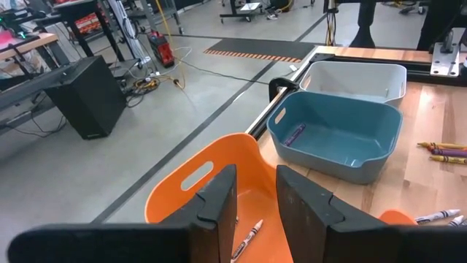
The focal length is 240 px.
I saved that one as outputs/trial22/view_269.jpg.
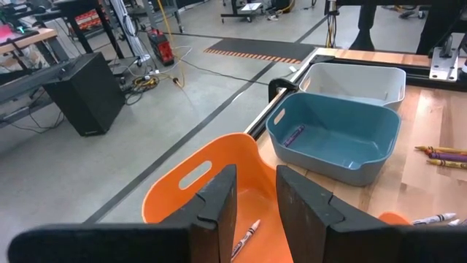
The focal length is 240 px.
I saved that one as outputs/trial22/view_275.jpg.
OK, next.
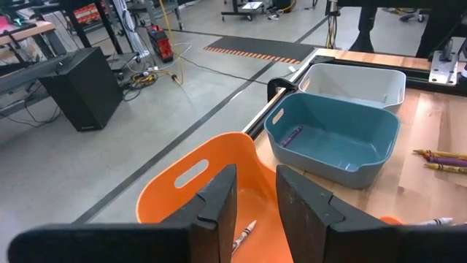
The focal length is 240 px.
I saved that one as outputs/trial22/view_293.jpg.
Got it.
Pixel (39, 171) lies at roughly 1.86 m from the camera.
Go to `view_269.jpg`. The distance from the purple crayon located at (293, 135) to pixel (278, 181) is 0.42 m.
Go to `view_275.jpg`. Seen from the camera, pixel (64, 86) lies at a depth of 1.84 m.
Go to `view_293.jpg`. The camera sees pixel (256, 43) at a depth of 3.26 m.
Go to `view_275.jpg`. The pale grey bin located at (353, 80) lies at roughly 0.56 m from the camera.
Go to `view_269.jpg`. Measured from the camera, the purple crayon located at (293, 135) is 0.50 m away.
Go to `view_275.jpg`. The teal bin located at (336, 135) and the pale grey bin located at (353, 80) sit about 0.17 m from each other.
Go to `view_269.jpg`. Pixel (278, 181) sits 0.10 m from the camera.
